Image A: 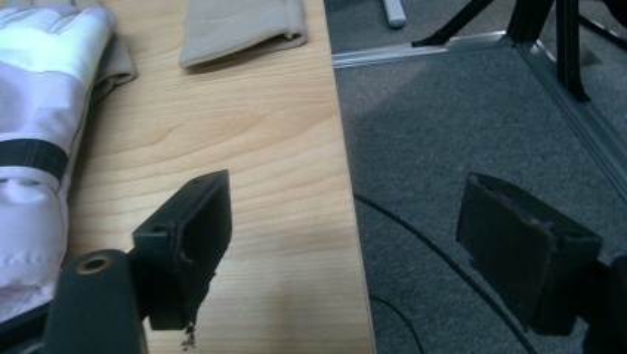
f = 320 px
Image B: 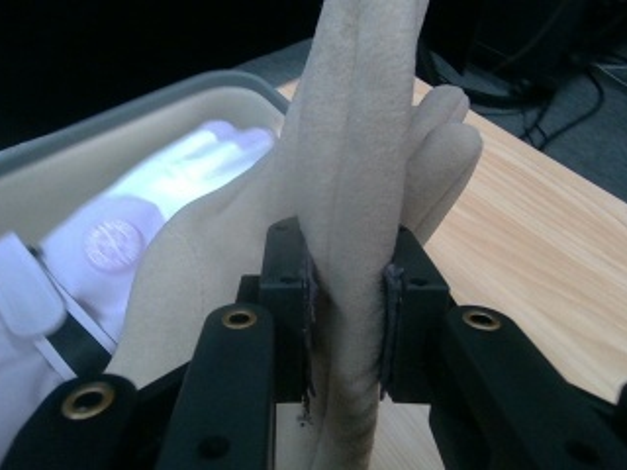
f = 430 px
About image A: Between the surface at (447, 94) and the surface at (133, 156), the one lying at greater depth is the surface at (447, 94).
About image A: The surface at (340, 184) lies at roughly 14 centimetres from the camera.
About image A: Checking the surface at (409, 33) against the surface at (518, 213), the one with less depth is the surface at (518, 213).
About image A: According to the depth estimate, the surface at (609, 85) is 96 centimetres from the camera.
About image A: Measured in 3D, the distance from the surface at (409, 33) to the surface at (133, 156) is 136 centimetres.
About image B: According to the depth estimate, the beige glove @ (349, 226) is 8 centimetres from the camera.
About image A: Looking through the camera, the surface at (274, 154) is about 16 centimetres away.
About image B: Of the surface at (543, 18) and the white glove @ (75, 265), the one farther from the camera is the surface at (543, 18).
